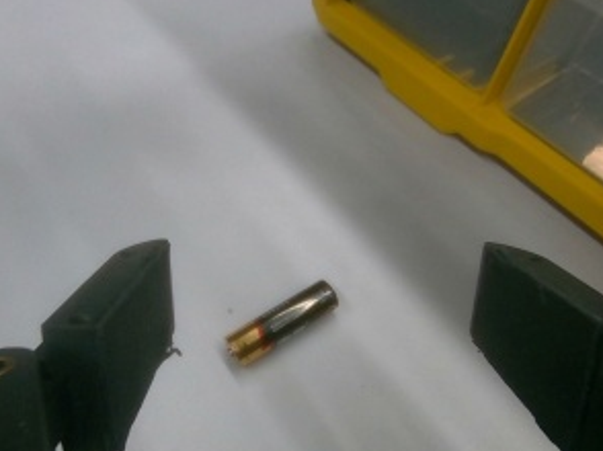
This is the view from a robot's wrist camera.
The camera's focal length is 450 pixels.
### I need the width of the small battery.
Around 13 mm.

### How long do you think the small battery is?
Around 50 mm.

